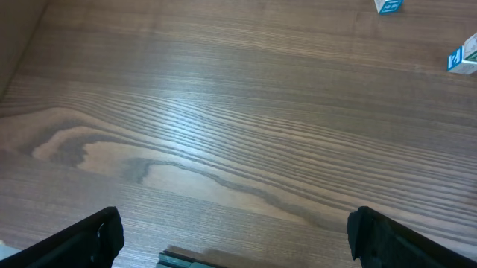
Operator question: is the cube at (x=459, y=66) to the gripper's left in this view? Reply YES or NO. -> NO
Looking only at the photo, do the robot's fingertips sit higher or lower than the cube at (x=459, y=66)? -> lower
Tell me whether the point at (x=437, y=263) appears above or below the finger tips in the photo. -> below
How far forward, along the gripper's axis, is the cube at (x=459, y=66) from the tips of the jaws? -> 299 millimeters
